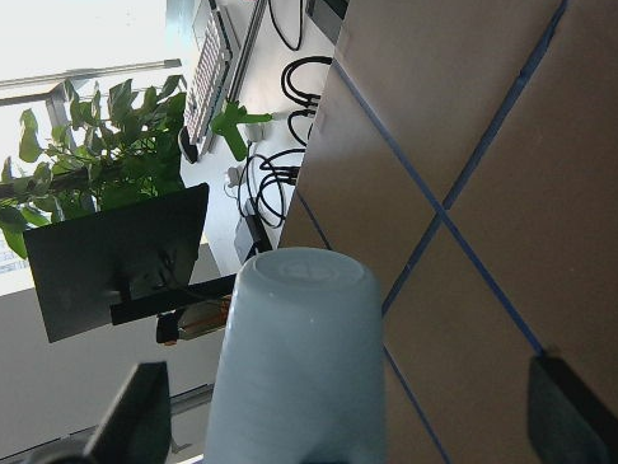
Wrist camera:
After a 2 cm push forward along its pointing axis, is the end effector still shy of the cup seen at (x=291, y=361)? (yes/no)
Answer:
yes
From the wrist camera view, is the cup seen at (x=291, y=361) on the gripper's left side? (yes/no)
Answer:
yes
